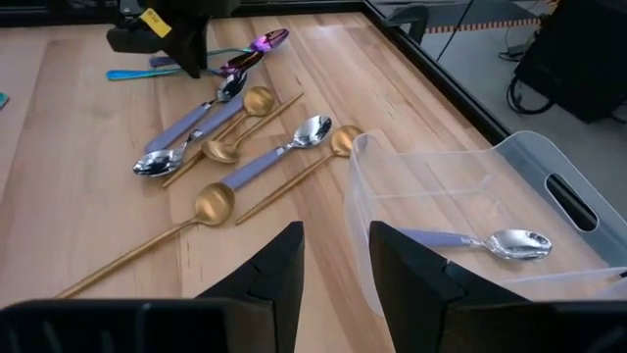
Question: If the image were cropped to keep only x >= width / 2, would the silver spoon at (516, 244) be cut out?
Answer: No.

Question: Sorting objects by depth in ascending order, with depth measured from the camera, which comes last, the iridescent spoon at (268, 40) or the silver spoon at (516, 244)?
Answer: The iridescent spoon.

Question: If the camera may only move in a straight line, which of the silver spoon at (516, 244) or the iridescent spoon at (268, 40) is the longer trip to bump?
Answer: The iridescent spoon.

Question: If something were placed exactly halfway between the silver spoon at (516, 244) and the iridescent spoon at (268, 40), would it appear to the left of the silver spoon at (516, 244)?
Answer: Yes.

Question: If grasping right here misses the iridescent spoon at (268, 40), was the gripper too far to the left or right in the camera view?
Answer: Right.

